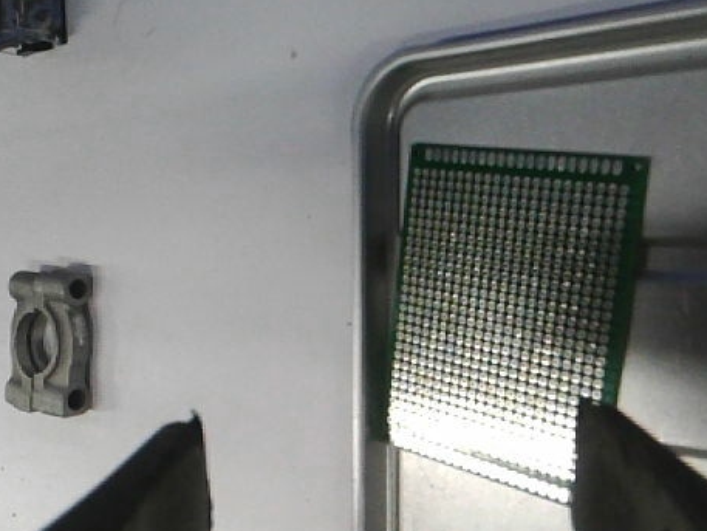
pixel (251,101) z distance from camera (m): 0.234
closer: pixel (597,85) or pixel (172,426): pixel (172,426)
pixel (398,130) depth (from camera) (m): 0.198
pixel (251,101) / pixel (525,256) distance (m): 0.103
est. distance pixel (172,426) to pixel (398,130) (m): 0.111
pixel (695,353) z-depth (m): 0.156
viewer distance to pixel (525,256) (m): 0.178
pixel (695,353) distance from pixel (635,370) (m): 0.013
